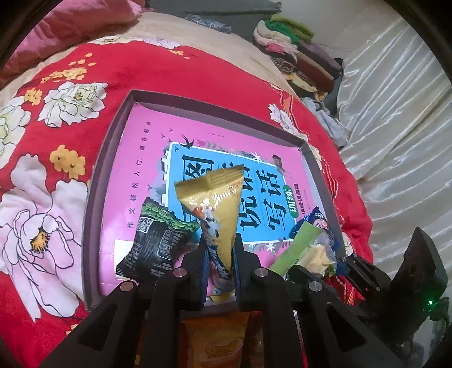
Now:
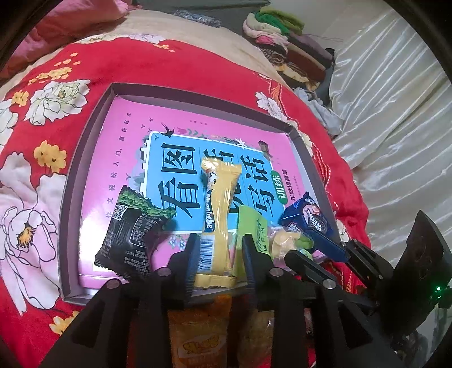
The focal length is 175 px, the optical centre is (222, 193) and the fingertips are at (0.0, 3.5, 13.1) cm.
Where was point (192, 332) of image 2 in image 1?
[215, 338]
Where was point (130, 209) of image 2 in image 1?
[156, 222]
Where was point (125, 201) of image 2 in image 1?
[150, 214]
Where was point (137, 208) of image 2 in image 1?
[163, 221]
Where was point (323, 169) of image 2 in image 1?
[331, 183]
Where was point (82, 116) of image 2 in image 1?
[100, 122]
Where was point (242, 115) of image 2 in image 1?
[257, 129]
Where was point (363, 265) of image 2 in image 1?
[361, 278]
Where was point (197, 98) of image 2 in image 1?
[214, 109]
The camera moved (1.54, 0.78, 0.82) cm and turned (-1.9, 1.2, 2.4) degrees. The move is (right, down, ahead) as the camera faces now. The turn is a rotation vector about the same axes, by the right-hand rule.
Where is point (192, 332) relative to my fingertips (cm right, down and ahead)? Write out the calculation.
Match in image 1: (215, 338)
Lens distortion: too large to triangulate
Depth ≈ 8.0 cm
Right of the camera ≈ -1.8 cm
Down from the camera ≈ 8.4 cm
From the fingertips = (right, down, depth) - fingertips = (-1.8, 8.4, 8.0) - (0.0, 3.5, 13.1) = (-1.8, 4.9, -5.1) cm
Would closing now pinch that exact spot? no
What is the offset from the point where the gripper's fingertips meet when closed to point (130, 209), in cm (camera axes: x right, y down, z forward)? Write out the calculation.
Match in image 1: (156, 222)
Lens distortion: too large to triangulate
Depth ≈ 11.1 cm
Right of the camera ≈ -6.5 cm
Down from the camera ≈ 1.1 cm
From the fingertips = (right, down, depth) - fingertips = (-6.5, 1.1, 11.1) - (0.0, 3.5, 13.1) = (-6.5, -2.4, -2.0) cm
Would closing now pinch that exact spot? no
